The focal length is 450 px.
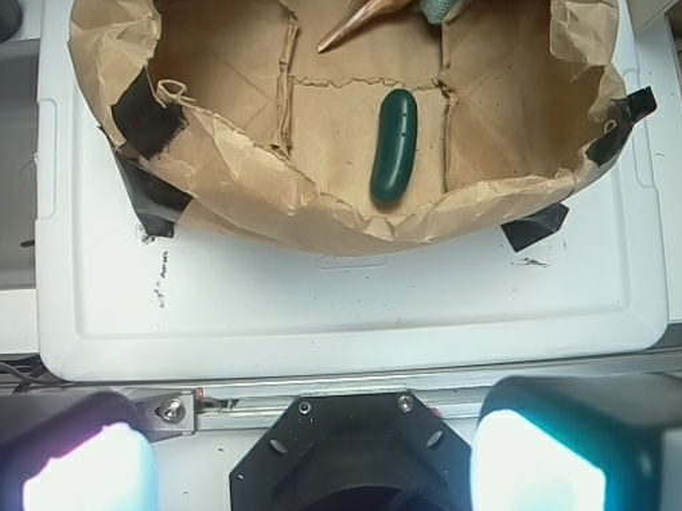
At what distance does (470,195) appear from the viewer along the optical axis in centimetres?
16.9

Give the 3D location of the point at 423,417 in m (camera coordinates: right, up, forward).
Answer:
(0.048, -0.094, 0.259)

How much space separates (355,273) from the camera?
0.280 metres

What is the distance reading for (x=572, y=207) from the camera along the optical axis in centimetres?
29.4

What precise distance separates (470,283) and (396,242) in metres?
0.141

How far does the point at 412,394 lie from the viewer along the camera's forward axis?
0.262m

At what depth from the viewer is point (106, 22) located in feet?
0.610

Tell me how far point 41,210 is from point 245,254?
5.54 inches

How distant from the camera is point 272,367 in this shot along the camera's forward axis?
27.0 centimetres

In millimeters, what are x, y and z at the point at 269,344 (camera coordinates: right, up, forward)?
(-44, -55, 271)

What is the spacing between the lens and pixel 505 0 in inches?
11.44

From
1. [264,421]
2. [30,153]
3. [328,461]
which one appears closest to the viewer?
[328,461]

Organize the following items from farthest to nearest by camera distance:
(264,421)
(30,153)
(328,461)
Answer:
(30,153) → (264,421) → (328,461)

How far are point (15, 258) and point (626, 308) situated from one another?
1.472 feet

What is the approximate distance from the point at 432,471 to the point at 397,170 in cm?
17.1

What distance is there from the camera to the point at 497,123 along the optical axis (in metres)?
0.293

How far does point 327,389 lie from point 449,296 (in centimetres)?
9.5

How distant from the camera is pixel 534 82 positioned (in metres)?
0.291

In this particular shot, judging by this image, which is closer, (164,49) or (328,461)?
(328,461)

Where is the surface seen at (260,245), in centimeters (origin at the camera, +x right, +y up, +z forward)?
(-5.0, 0.6, 27.8)

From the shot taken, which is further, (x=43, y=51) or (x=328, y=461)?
(x=43, y=51)

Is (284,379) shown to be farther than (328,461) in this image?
Yes

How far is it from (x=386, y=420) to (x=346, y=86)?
0.210m
